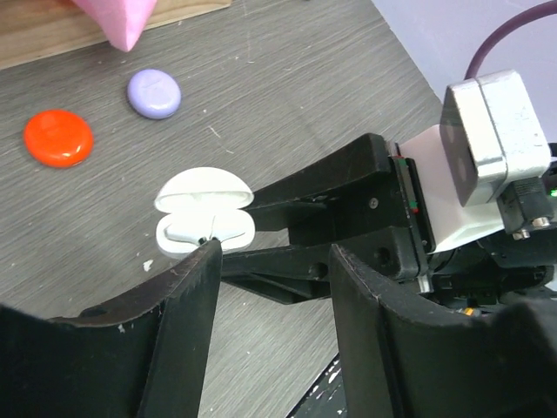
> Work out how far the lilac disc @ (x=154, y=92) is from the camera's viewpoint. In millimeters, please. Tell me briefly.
Approximately 321 millimetres.
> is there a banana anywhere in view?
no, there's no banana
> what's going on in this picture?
a black mechanical gripper is over a grey wood-grain surface with a white rounded object at its jaws, and a few colourful smooth objects lie nearby.
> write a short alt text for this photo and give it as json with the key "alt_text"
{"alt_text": "a black robotic gripper by a white rounded object on a grey wood-grain surface, with red-orange and lilac pieces nearby"}
